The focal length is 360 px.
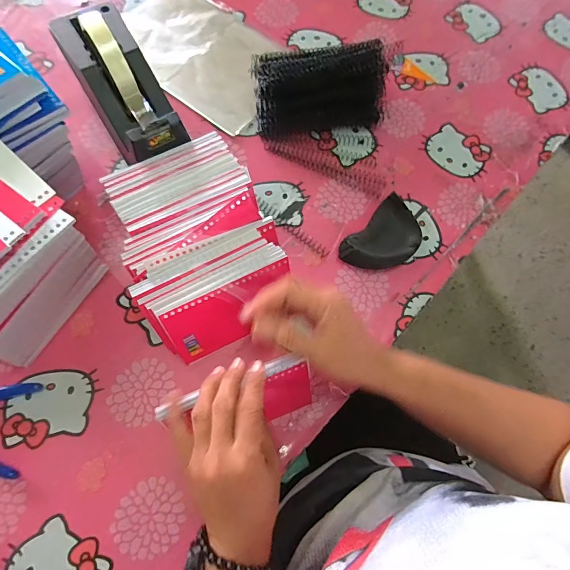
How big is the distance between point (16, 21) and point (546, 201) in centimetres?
173.3

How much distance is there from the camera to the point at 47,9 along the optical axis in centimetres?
53.9

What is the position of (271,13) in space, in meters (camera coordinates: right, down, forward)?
(-0.020, -0.407, 0.562)

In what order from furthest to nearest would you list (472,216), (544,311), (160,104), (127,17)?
1. (544,311)
2. (127,17)
3. (472,216)
4. (160,104)

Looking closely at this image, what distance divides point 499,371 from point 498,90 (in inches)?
40.08

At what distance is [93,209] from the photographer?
42.8 centimetres

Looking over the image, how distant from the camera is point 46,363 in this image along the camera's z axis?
0.360 metres

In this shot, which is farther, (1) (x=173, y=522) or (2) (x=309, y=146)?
(2) (x=309, y=146)

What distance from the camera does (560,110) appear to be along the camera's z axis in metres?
0.520

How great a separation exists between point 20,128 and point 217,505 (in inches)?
14.28

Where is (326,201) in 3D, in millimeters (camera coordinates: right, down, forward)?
(51, -102, 451)

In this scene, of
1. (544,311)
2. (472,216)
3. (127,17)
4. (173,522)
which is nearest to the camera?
(173,522)

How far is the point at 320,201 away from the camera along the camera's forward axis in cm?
45.0

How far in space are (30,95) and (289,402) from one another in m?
0.378

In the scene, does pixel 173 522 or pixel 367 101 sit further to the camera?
pixel 367 101

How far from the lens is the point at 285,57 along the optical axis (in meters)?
0.457

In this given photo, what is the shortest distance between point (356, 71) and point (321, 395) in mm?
398

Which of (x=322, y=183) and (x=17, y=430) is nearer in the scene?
(x=17, y=430)

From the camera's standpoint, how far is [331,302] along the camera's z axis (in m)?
0.271

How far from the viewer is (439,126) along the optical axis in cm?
50.2

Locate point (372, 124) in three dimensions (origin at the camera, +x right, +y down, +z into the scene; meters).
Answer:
(0.116, -0.213, 0.491)

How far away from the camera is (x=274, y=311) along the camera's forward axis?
0.275m

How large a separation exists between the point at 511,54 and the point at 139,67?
0.539 meters
